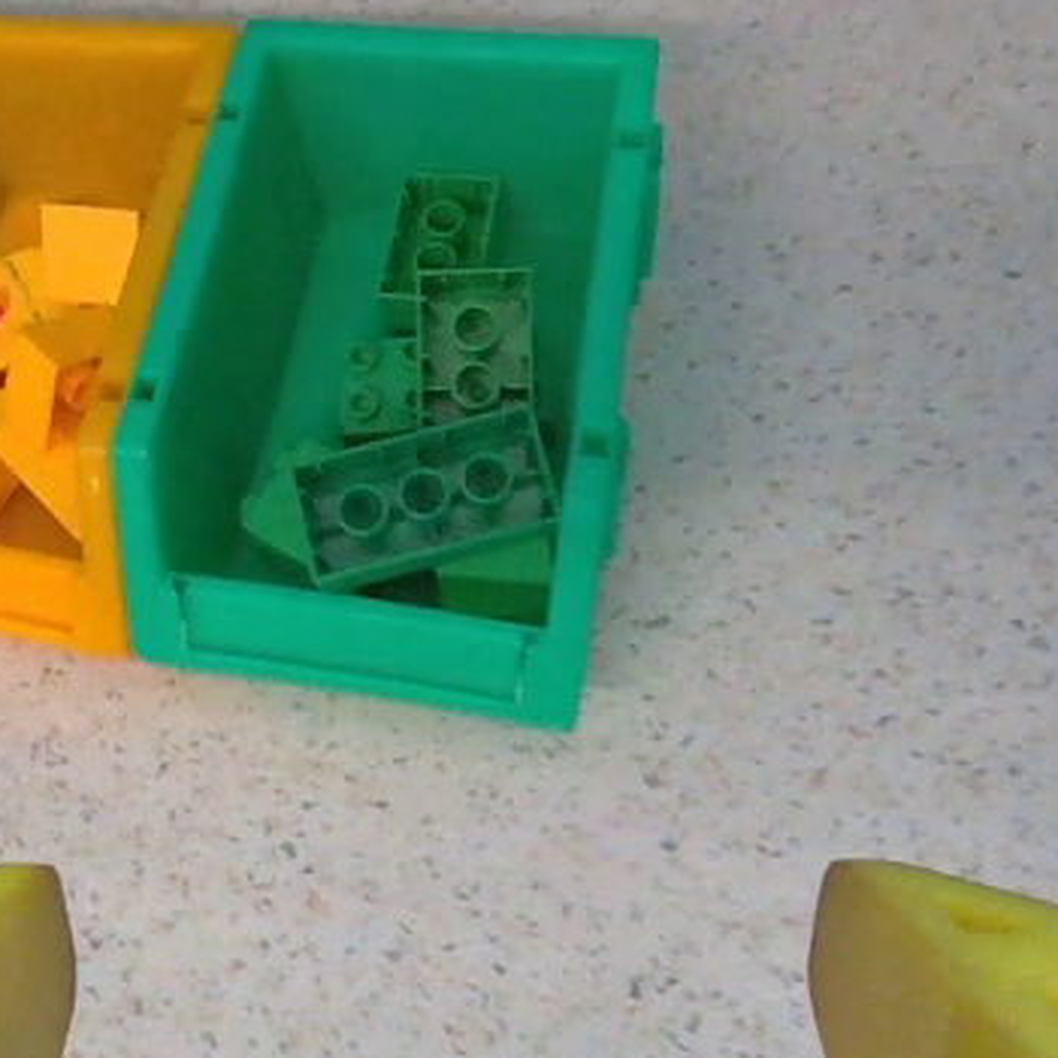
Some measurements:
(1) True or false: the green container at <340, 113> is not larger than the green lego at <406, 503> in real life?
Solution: False.
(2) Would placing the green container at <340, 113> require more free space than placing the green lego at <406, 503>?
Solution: Yes.
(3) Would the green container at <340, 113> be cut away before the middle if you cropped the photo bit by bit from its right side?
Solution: No.
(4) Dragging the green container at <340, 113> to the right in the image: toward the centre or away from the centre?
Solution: Toward the centre.
